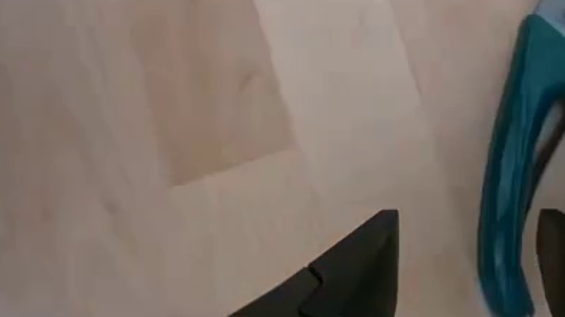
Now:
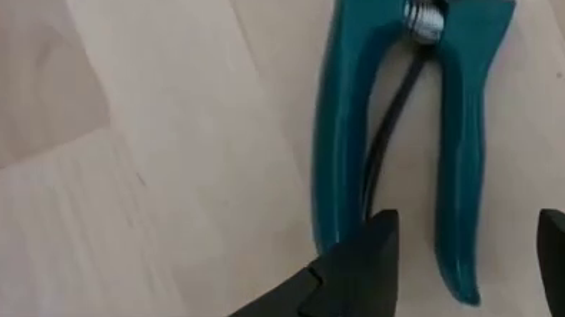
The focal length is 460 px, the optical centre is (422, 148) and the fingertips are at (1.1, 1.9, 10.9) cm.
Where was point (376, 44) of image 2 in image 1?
[546, 100]
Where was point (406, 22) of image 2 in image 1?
out of view
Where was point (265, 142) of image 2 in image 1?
[426, 182]
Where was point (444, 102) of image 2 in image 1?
out of view
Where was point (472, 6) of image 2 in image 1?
out of view
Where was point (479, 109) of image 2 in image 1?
out of view
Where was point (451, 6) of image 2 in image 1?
out of view
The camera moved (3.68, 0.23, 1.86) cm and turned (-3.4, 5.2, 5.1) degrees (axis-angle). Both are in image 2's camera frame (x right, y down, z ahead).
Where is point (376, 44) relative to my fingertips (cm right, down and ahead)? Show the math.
Match in image 1: (546, 100)
Lens distortion: small
With the camera's turn undone = (546, 100) rotated by (3.4, -5.2, -5.1) degrees = (497, 65)
Shift in x = 497 - 376 = 121 px
Pixels from centre = 497 - 422 = 75 px
Depth = (focal length · move right - pixels from centre · move ahead) / shift = (460 · 3.68 - 75 · 1.86) / 121 = (1692.8 - 139.5) / 121 = 1553.3 / 121 = 12.8 cm
Right of the camera = (x - centre x) · depth / focal length = (376 - 422) · 12.8 / 460 = -1.3 cm
Down from the camera = (y - centre y) · depth / focal length = (44 - 148) · 12.8 / 460 = -2.9 cm
Offset = (right, down, depth) - fingertips = (-1.3, -2.9, 12.8) - (1.1, 1.9, 10.9) = (-2.4, -4.8, 1.9) cm
Is that point where the fingertips would close? no
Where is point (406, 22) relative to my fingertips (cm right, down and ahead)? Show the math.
Match in image 1: out of view, so can't triangulate
Depth ≈ 13.0 cm
Right of the camera = (x - centre x) · depth / focal length = (406 - 422) · 13.0 / 460 = -0.5 cm
Down from the camera = (y - centre y) · depth / focal length = (22 - 148) · 13.0 / 460 = -3.6 cm
Offset = (right, down, depth) - fingertips = (-0.5, -3.6, 13.0) - (1.1, 1.9, 10.9) = (-1.6, -5.5, 2.1) cm
Is that point where the fingertips would close? no
